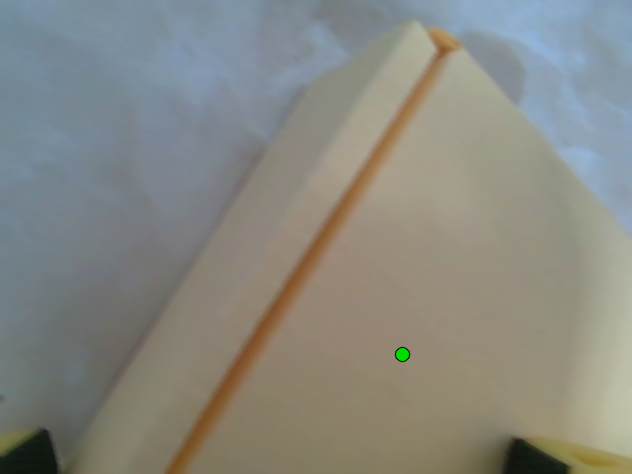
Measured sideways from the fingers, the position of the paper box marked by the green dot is 2.0 centimetres right.
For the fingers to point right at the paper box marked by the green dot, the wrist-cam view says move up.
